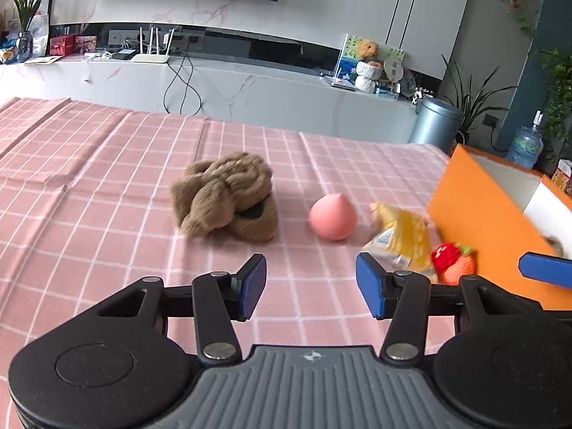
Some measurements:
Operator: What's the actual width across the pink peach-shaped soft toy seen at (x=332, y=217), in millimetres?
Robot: Approximately 53 millimetres.
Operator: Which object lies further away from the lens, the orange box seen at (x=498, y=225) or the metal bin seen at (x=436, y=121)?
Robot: The metal bin.
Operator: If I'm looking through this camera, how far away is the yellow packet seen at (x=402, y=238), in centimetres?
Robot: Approximately 33.1 centimetres.
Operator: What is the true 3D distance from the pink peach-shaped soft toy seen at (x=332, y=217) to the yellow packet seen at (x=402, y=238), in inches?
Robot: Approximately 3.2 inches.
